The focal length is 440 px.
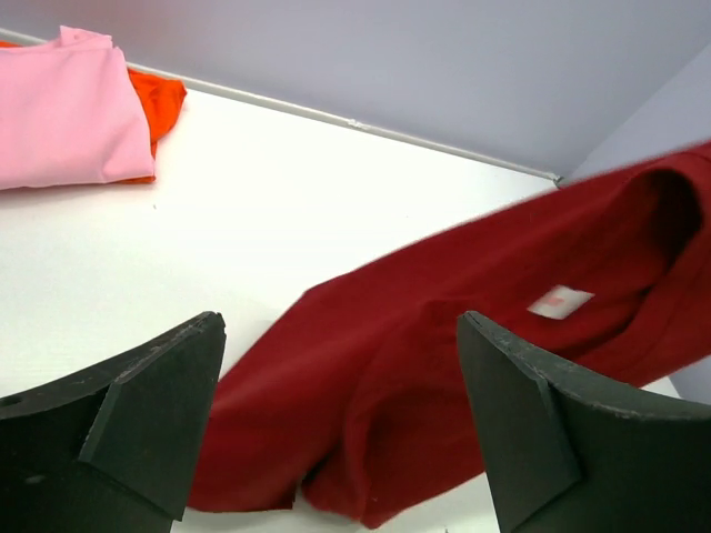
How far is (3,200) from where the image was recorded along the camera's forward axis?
0.430m

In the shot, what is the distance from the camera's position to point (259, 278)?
0.505 meters

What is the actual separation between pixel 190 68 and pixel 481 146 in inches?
22.43

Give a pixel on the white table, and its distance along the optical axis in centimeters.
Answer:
[277, 200], 58.7 centimeters

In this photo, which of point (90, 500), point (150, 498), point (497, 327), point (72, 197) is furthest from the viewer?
point (72, 197)

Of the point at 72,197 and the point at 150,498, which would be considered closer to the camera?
the point at 150,498

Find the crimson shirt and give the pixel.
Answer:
[444, 365]

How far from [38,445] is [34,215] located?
472mm

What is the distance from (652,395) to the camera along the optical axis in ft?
0.252

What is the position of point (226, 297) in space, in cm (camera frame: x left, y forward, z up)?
(14.4, 47.4, -2.6)

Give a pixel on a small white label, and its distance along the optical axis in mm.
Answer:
(560,301), 261 mm

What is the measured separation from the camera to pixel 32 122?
1.410 ft

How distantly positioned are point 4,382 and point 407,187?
57.9 cm

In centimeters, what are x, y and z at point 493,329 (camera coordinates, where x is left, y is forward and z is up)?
(-3.8, 12.2, -1.6)

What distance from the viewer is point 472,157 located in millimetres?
907

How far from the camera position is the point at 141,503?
93mm

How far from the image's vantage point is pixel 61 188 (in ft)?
1.521

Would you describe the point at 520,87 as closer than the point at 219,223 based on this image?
No

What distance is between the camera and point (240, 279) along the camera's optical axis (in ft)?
1.618

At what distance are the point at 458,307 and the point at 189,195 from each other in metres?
0.394
